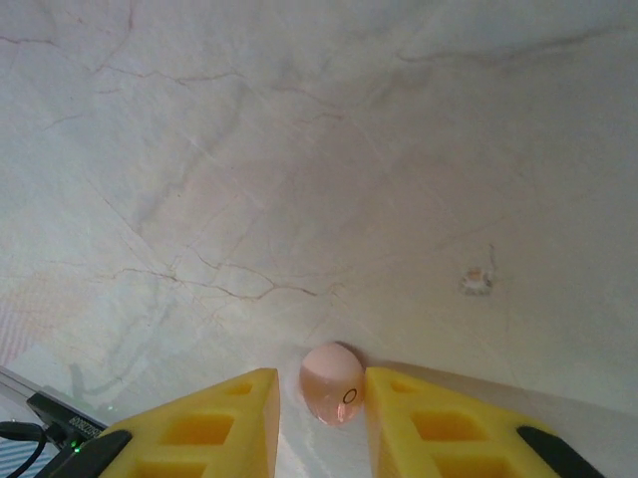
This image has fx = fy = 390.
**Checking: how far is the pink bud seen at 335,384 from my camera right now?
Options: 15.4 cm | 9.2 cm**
9.2 cm

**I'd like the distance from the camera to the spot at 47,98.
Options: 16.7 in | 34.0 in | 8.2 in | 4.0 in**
4.0 in

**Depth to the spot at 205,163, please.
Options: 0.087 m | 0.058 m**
0.087 m

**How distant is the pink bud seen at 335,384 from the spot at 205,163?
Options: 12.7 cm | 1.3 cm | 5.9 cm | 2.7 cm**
5.9 cm

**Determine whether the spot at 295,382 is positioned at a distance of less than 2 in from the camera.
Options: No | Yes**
No

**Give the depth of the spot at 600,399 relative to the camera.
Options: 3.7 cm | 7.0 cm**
7.0 cm

